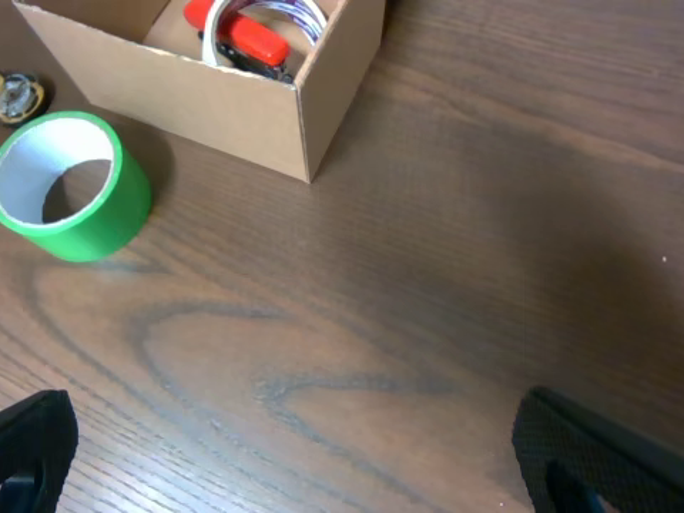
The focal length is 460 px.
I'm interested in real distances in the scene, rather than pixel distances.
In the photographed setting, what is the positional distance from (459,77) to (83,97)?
0.292 m

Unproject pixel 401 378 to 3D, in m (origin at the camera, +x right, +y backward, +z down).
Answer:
(0.034, -0.278, 0.072)

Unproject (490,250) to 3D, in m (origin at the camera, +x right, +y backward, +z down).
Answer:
(0.094, -0.306, -0.004)

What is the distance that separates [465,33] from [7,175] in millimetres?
346

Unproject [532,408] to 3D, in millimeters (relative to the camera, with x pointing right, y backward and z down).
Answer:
(36, -93, 29)

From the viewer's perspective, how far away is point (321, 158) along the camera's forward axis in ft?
1.058

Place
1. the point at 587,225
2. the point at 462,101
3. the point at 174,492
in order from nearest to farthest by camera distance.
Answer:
1. the point at 174,492
2. the point at 587,225
3. the point at 462,101

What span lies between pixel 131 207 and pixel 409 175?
0.616 ft

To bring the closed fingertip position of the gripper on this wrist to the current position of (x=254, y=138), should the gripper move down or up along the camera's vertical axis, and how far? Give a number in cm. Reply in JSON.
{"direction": "up", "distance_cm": 11.0}

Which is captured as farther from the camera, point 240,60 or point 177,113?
point 240,60

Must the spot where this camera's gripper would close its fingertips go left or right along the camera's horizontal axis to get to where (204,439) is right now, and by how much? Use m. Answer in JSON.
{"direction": "left", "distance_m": 0.070}

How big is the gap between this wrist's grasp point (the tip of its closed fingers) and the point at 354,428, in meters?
0.185

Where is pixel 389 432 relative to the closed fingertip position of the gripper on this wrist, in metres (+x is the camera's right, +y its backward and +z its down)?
(0.037, -0.173, 0.066)

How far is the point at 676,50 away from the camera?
363 mm

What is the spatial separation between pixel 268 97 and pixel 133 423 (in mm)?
205

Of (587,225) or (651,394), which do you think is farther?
(587,225)

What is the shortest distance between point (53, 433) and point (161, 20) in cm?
38.1

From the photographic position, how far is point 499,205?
0.317 meters

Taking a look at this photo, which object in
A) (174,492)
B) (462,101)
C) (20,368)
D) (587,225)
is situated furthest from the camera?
(462,101)

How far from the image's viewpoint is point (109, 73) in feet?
0.932

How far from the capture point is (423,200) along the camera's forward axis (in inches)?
12.51

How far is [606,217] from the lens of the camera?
0.315 meters

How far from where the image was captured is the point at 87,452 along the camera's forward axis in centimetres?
25.9

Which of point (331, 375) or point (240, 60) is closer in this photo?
point (331, 375)

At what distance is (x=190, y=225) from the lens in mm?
309

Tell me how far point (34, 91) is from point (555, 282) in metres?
0.401

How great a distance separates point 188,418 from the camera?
26.7cm
